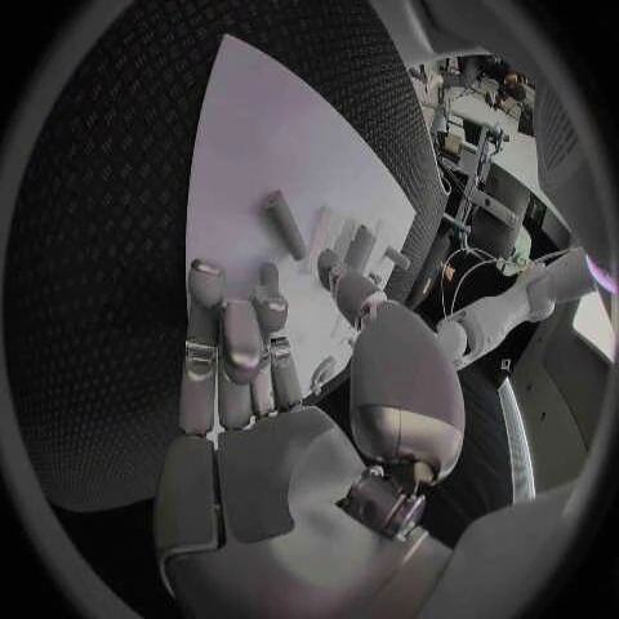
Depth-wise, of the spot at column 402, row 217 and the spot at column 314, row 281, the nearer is the spot at column 314, row 281.
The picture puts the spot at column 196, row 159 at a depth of seven centimetres.
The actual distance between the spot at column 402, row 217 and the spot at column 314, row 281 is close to twenty-two centimetres.
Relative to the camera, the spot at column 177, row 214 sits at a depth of eight centimetres.
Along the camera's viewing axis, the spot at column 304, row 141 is eleven centimetres out.
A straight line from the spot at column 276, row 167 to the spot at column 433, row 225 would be sixty-one centimetres long.
